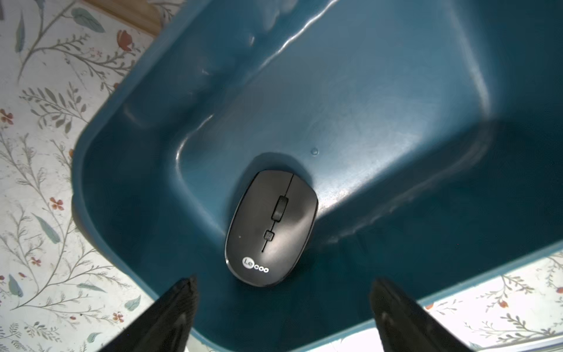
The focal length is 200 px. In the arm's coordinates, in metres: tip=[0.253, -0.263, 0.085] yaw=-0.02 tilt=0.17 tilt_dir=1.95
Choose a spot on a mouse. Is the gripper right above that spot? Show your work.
Mouse: at (271, 228)
Going straight down, the gripper lands at: (285, 233)
Error right in the image ≈ -0.010 m
Error up in the image ≈ 0.003 m
Image right, in the arm's axes = (cos(yaw), sin(yaw)) = (cos(-0.02), sin(-0.02)) = (1.000, -0.020)
Image up, in the arm's axes = (-sin(yaw), cos(yaw)) = (0.020, 1.000)
Move = error right × image right + error up × image up = -0.010 × (1.000, -0.020) + 0.003 × (0.020, 1.000) = (-0.010, 0.003) m
New position = tip + move = (0.253, -0.263) + (-0.010, 0.003) = (0.243, -0.260) m
Distance to move = √((-0.010)² + 0.003²) = 0.010 m
Lined up (within 0.02 m)? 0.010 < 0.02, so yes
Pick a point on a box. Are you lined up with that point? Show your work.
Box: at (396, 91)
Going straight down, the gripper lands at: (285, 233)
Error right in the image ≈ 0.070 m
Error up in the image ≈ 0.085 m
Image right, in the arm's axes = (cos(yaw), sin(yaw)) = (cos(-0.02), sin(-0.02)) = (1.000, -0.020)
Image up, in the arm's axes = (-sin(yaw), cos(yaw)) = (0.020, 1.000)
Move = error right × image right + error up × image up = 0.070 × (1.000, -0.020) + 0.085 × (0.020, 1.000) = (0.072, 0.084) m
New position = tip + move = (0.253, -0.263) + (0.072, 0.084) = (0.325, -0.179) m
Distance to move = √(0.072² + 0.084²) = 0.111 m
Lined up (within 0.02 m)? 0.111 ≥ 0.02, so no
